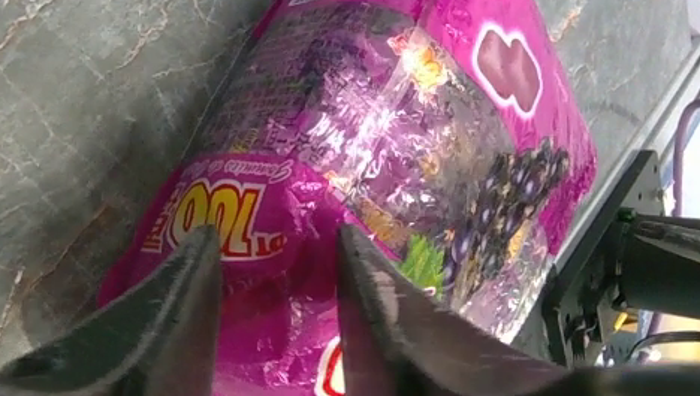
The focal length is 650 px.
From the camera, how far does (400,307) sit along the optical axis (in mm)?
98

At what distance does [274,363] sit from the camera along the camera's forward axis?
5.55 inches

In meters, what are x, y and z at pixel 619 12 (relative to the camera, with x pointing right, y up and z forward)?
(0.186, 0.129, 0.460)

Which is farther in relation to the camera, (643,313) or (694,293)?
(643,313)

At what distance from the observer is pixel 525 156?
201mm

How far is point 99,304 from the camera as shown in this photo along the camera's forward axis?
0.164m

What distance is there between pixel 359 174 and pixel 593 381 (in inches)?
4.52

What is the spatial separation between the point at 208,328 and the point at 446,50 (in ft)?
0.327

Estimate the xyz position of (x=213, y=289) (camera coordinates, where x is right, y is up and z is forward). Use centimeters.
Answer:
(-2.5, -1.6, 11.6)

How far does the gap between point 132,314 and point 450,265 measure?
0.107 meters

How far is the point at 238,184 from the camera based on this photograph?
14.2 cm

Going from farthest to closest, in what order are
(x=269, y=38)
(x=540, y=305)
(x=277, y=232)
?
1. (x=540, y=305)
2. (x=269, y=38)
3. (x=277, y=232)

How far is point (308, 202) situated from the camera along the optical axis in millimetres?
139

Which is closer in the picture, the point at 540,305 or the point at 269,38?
the point at 269,38

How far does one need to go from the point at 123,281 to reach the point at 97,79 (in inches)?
2.09

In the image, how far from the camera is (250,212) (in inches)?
5.47

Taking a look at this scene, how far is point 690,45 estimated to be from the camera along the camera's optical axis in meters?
0.602

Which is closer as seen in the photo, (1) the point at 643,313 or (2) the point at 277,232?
(2) the point at 277,232

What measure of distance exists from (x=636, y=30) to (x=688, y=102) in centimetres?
15.3

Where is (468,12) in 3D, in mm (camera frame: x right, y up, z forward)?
(31, 50, 174)

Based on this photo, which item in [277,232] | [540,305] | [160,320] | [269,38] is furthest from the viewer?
[540,305]

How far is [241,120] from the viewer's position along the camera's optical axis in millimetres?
152

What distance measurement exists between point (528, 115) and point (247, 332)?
110 millimetres
